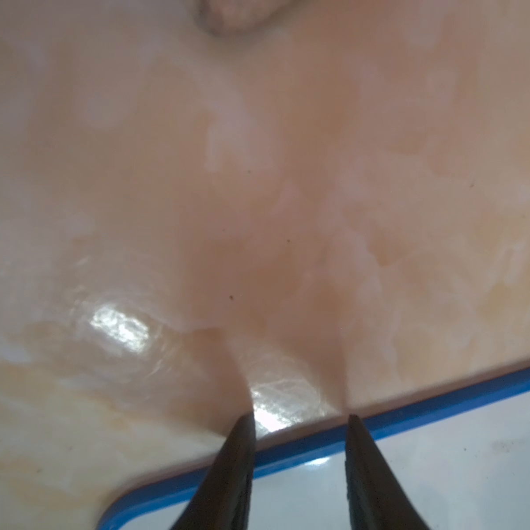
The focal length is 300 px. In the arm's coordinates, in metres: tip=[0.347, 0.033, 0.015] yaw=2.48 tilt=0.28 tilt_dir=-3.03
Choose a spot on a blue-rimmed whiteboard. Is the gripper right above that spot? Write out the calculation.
Blue-rimmed whiteboard: at (505, 453)
Where the gripper would land: (301, 420)
Error right in the picture ≈ 0.084 m
Error up in the picture ≈ -0.030 m
Picture right, in the arm's axes = (cos(yaw), sin(yaw)) = (cos(2.48), sin(2.48)) = (-0.789, 0.614)
Picture up, in the arm's axes = (-sin(yaw), cos(yaw)) = (-0.614, -0.789)
Move = error right × picture right + error up × picture up = 0.084 × (-0.789, 0.614) + (-0.030) × (-0.614, -0.789) = (-0.048, 0.075) m
Target = tip + move = (0.347, 0.033) + (-0.048, 0.075) = (0.299, 0.108) m
Distance to move = √((-0.048)² + 0.075²) = 0.089 m
Lined up (within 0.02 m)? 0.089 ≥ 0.02, so no
